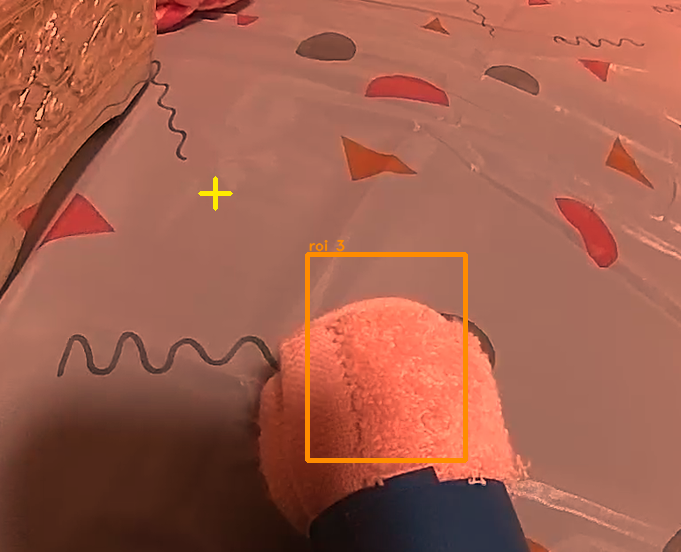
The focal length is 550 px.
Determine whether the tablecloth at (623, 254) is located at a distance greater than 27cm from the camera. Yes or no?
No
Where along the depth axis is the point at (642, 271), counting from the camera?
Looks like 19.4cm.
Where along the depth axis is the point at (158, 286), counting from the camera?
Approximately 16.1cm.
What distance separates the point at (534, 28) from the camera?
The depth is 35.2cm.
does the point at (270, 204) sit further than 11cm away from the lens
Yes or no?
Yes
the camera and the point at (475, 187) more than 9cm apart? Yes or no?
Yes
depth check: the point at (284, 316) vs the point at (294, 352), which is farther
The point at (284, 316), I'd say.
